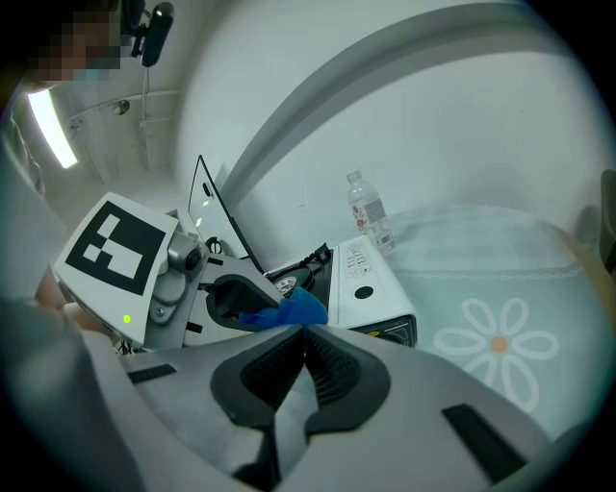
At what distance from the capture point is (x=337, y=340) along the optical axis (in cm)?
7.7

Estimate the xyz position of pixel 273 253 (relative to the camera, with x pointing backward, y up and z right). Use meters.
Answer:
(-1.425, -0.023, -0.358)

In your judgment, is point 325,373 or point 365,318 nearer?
point 325,373

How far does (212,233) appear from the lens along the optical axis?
1353mm

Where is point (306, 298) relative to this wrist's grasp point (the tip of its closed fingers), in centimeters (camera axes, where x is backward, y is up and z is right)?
(-2.5, 0.9, 0.4)

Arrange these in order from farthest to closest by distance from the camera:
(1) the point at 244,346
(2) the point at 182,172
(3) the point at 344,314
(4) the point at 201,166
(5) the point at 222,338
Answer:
(2) the point at 182,172, (4) the point at 201,166, (3) the point at 344,314, (5) the point at 222,338, (1) the point at 244,346

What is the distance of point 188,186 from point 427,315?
2.655m

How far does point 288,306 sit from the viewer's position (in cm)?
12.7

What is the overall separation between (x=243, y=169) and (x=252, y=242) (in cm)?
79.1

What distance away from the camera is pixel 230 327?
0.106 metres

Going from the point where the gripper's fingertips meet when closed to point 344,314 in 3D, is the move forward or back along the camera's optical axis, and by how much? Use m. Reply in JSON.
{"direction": "forward", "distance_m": 0.041}

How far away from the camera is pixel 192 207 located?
55.36 inches

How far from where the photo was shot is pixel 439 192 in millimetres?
489

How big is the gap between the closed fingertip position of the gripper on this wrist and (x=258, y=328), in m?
0.046

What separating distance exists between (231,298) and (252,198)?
1254mm

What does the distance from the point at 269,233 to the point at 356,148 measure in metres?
0.973

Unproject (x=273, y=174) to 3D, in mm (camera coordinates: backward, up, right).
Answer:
(-948, 544, -255)

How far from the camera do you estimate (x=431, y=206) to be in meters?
0.519

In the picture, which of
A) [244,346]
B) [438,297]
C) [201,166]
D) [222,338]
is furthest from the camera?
[201,166]

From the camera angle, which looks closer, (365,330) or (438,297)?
(365,330)

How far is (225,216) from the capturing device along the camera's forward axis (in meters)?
0.983

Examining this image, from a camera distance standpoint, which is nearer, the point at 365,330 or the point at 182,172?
the point at 365,330

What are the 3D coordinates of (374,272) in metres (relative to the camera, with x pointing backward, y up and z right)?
(-0.187, -0.029, 0.088)

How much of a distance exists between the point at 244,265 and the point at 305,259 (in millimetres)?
175

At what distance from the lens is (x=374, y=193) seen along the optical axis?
34.0 centimetres

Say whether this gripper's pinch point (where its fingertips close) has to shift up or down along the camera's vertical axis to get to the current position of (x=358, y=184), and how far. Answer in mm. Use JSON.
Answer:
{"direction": "up", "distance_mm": 226}

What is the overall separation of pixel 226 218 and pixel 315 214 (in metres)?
0.659
